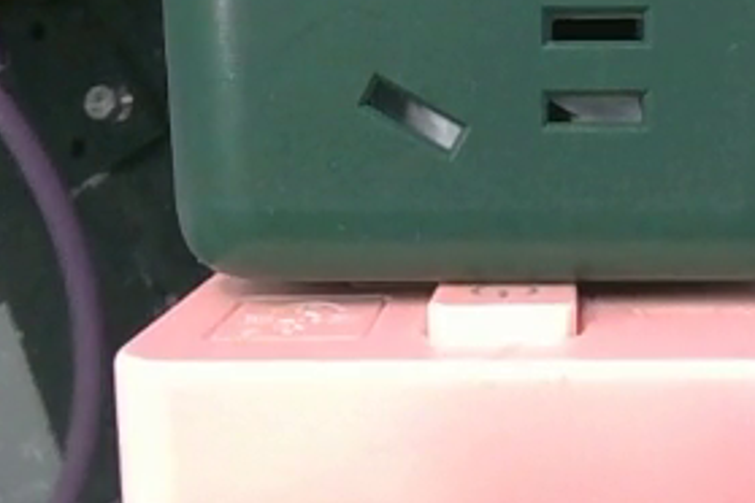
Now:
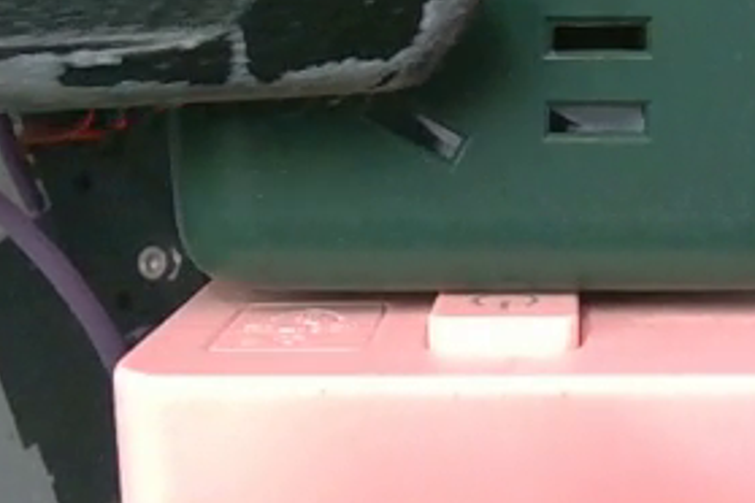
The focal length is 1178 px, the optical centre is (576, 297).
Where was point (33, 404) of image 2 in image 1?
[1, 263]
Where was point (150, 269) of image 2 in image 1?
[96, 108]
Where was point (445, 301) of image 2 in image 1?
moved
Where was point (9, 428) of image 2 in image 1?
out of view
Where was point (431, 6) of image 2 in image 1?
moved
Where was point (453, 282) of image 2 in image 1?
moved
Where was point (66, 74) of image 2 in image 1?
moved
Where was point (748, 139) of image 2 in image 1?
moved
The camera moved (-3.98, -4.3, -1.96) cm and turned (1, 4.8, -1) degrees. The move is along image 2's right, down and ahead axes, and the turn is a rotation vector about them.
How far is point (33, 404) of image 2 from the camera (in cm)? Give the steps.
In image 1: (1, 263)
Lens distortion: small
Without the rotation = (1, 263) rotated by (-1, -4.8, 1) degrees = (-126, 271)
Shift in x = -126 - 33 = -159 px
Pixels from centre = -126 - 576 = -702 px
Depth = (focal length × move right - pixels from centre × move ahead) / shift = (1178 × (-3.98) - (-702) × (-1.96)) / (-159) = (-4688.44 - 1375.92) / (-159) = -6064.36 / (-159) = 38.1 cm
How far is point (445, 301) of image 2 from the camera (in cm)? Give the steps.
In image 1: it moved, so can't triangulate
Estimated depth ≈ 9.3 cm
